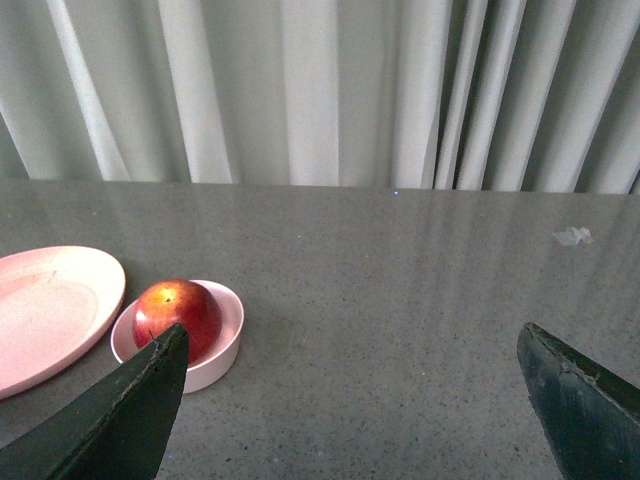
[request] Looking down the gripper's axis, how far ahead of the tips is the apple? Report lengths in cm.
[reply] 19.4 cm
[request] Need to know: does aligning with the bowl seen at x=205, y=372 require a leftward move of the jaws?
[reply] yes
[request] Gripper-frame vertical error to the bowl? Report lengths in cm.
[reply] 19.9 cm down
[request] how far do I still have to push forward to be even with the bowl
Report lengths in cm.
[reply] 16.7 cm
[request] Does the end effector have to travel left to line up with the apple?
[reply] yes
